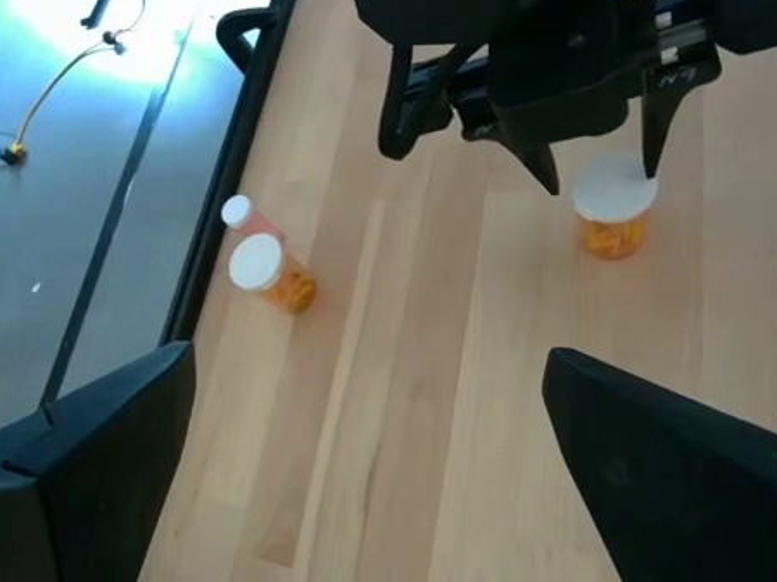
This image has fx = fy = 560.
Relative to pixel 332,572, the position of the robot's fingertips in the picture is higher.
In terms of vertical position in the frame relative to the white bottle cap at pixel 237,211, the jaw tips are further down.
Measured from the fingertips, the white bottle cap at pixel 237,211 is 35.8 centimeters away.
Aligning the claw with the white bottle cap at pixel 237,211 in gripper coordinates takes 7.9 centimeters to the left and 4.9 centimeters down.
